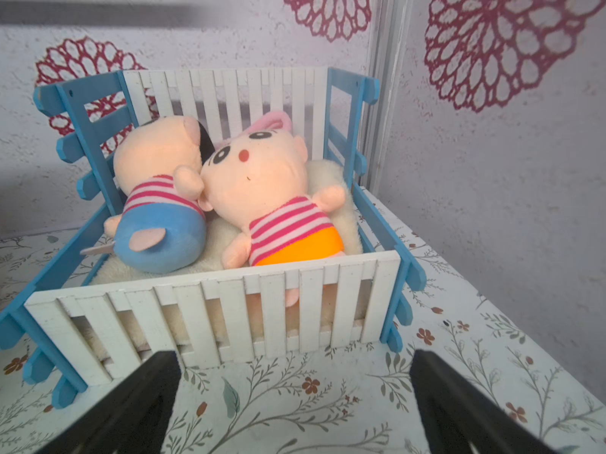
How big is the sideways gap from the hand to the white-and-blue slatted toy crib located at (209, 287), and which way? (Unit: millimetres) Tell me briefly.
Roughly 65 millimeters left.
